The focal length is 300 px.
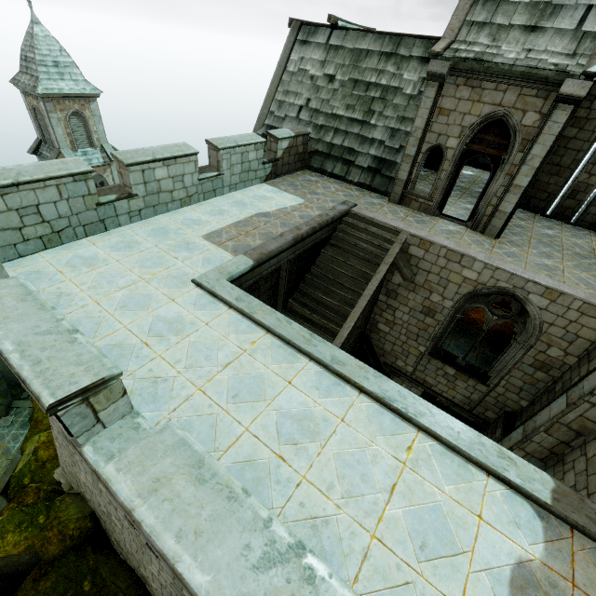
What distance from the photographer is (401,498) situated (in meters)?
4.03

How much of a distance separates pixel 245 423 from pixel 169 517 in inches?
95.3

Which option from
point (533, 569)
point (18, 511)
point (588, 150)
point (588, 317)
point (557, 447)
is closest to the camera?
point (533, 569)

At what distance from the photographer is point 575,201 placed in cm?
1281

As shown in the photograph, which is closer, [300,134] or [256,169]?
[256,169]

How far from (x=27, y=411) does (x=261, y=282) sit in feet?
120

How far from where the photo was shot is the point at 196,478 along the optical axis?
95.7 inches

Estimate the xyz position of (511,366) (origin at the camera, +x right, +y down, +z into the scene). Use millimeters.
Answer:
(7603, 2435, 10602)

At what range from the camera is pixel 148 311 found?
241 inches

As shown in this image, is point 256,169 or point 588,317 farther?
point 256,169

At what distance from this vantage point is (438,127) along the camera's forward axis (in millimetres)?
10523

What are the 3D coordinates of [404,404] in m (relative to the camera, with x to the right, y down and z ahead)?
(1.81, 1.81, 5.05)

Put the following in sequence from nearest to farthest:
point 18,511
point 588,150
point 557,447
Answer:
point 557,447 → point 18,511 → point 588,150

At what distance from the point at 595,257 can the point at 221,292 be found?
43.6ft

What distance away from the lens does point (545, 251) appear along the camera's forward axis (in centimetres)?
1068

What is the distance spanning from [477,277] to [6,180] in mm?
12716

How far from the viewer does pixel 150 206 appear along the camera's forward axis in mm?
8938

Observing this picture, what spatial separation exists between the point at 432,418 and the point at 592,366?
6.99m

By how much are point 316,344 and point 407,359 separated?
29.1ft

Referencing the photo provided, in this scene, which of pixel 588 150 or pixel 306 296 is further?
pixel 588 150

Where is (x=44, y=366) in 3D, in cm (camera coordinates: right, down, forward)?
(-253, 68, 297)

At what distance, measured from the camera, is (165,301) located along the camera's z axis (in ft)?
21.0

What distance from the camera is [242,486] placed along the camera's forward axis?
2459 mm
